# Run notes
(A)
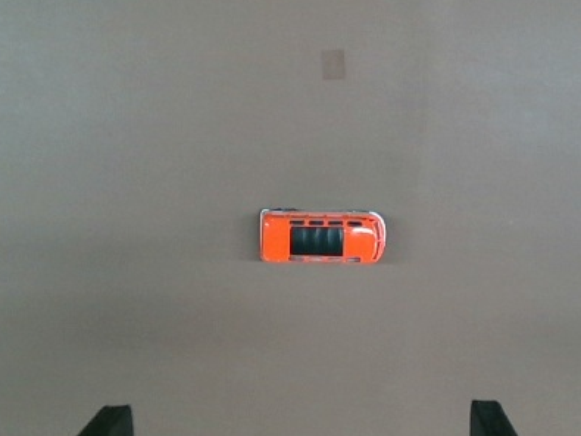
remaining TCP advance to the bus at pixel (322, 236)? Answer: 0.376 m.
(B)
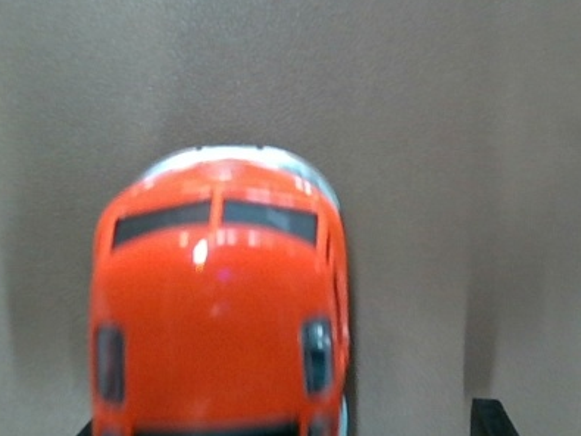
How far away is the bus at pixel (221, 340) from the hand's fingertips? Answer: 0.067 m.
